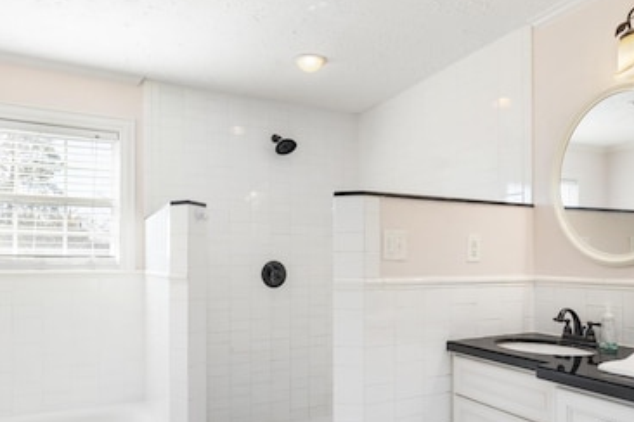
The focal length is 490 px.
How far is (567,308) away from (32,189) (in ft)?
10.1

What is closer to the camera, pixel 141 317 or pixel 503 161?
pixel 503 161

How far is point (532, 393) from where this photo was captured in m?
1.79

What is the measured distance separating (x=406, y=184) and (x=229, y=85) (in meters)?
1.40

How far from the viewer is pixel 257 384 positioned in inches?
135

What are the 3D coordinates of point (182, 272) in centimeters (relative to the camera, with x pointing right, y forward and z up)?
(-67, 237, -31)

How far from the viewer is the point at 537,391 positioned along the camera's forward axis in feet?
5.81

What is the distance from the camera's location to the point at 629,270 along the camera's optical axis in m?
2.07

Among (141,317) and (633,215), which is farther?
(141,317)

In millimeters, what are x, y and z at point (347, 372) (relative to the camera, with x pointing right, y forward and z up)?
(124, 1977, -676)

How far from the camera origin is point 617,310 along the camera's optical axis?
82.1 inches

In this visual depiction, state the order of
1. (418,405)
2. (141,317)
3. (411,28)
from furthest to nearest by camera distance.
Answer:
(141,317), (411,28), (418,405)

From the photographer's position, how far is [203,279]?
2456mm

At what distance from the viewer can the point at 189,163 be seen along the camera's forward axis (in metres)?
3.43

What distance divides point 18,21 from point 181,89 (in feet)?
3.57

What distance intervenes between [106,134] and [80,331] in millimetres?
1300

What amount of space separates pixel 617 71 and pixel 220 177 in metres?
2.42

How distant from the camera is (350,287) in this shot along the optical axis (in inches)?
78.9

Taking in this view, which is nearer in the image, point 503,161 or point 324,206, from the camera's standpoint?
point 503,161

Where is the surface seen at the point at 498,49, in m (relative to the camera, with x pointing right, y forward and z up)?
(0.98, 2.76, 0.87)

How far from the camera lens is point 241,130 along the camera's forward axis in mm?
3614

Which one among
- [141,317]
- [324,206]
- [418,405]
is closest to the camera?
[418,405]

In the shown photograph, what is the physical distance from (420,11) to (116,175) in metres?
2.12
